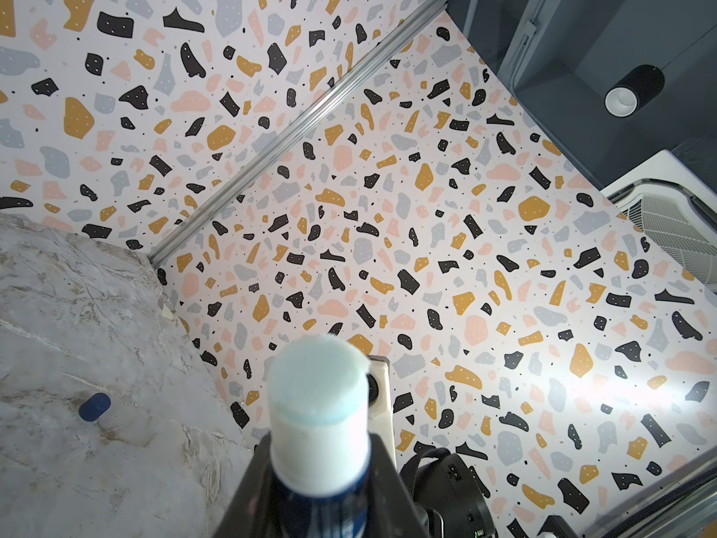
**Please give distance of the surface at (7, 397) from the surface at (151, 311). Round it.**
12 in

**what is distance of the surface at (224, 311) to the camera
Round it.**
29 in

**Please determine how far apart the surface at (206, 352) and the surface at (6, 516) are. Round it.**
19 in

**Next, the distance between the surface at (224, 311) and the surface at (178, 239). Round it.**
9 in

**Quick one: depth of the surface at (206, 352)? Round it.**
28 in

**i need the depth for the surface at (178, 239)
Round it.**
29 in

**Which has the larger distance to the camera, the surface at (151, 311) or the surface at (7, 397)?**
the surface at (151, 311)

**the depth at the surface at (6, 516)? Round it.**
9 in

